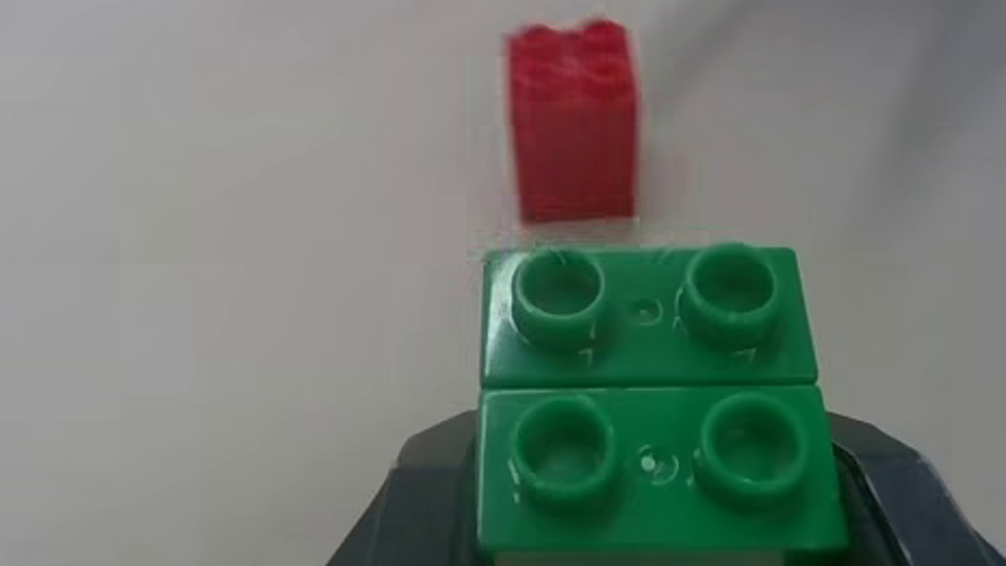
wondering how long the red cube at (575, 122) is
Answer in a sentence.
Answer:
The actual length of the red cube at (575, 122) is close to 49mm.
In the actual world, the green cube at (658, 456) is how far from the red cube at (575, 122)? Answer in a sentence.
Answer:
The 3D distance between the green cube at (658, 456) and the red cube at (575, 122) comes to 148mm.
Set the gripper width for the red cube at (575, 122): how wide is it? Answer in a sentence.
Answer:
Edge to edge, the red cube at (575, 122) spans 30mm.
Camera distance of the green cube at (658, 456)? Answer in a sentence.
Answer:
From the lens, the green cube at (658, 456) is about 76mm away.
